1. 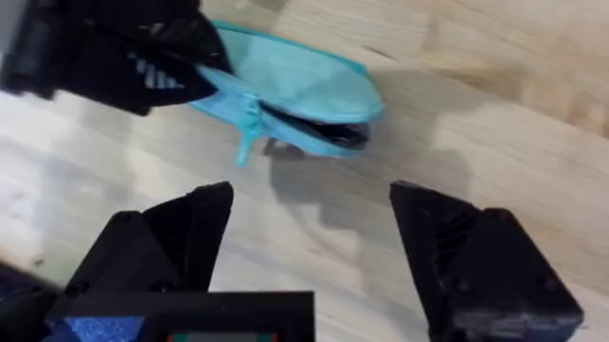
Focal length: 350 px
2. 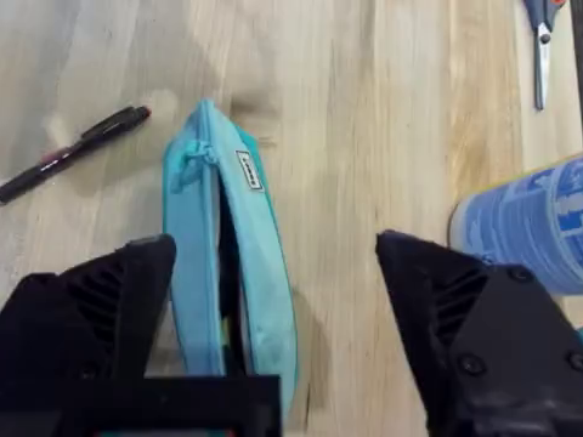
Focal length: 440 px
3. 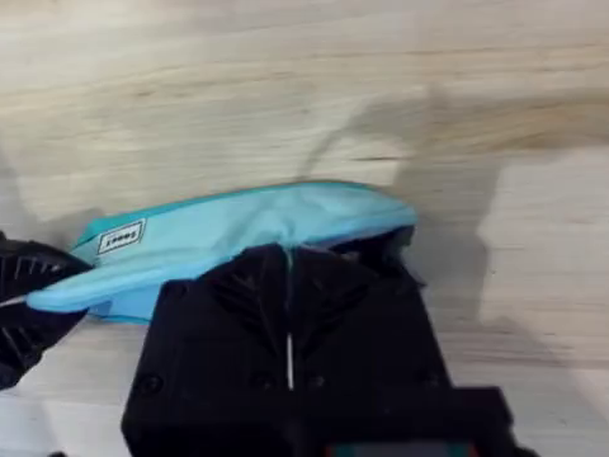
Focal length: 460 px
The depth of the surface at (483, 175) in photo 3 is 29.6 centimeters.
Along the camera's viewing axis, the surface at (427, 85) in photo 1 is 32.7 centimeters out.
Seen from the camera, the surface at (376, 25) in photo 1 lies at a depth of 32.4 centimeters.
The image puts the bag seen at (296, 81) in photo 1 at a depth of 26.8 centimeters.
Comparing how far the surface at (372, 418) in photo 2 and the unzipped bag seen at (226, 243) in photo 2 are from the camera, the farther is the surface at (372, 418) in photo 2.
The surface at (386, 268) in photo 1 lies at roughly 36.4 centimeters from the camera.
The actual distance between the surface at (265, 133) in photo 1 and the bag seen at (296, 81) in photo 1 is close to 5.1 centimeters.
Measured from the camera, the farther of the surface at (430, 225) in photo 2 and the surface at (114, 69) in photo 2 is the surface at (430, 225) in photo 2.
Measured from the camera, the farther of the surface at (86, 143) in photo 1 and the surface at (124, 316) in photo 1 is the surface at (86, 143) in photo 1.
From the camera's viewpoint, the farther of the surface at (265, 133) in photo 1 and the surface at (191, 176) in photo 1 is the surface at (191, 176) in photo 1.
